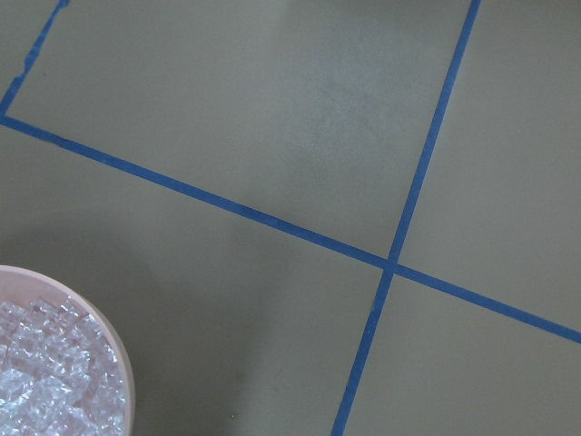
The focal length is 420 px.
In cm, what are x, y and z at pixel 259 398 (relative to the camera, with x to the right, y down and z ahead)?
(-2.8, 15.8, 36.6)

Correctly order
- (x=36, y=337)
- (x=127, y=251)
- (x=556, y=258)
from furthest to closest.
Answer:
(x=556, y=258)
(x=127, y=251)
(x=36, y=337)

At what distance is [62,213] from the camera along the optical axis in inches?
15.22

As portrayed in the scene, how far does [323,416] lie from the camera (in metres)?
0.367

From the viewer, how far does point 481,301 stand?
396mm

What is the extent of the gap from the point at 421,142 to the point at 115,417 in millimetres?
363

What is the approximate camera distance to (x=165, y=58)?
424 mm

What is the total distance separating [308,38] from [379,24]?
0.259 ft

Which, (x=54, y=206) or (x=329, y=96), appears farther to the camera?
(x=329, y=96)

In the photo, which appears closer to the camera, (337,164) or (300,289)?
(300,289)

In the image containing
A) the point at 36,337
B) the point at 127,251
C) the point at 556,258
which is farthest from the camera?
the point at 556,258

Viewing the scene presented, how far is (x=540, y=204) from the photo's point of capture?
41.9 centimetres

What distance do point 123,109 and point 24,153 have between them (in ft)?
0.327

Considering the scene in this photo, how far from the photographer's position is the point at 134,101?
41.3cm

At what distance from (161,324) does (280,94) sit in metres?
0.248

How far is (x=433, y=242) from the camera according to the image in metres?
0.404

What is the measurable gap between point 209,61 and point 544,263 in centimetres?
38.7

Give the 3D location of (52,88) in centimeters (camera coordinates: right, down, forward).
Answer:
(-23.4, -12.5, 41.0)

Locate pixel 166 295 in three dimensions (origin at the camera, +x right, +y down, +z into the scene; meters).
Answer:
(-0.113, 0.071, 0.378)

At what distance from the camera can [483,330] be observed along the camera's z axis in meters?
0.391

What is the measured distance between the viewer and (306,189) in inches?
16.00

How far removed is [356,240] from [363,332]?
8.5 cm

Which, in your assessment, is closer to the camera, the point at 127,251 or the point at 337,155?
the point at 127,251
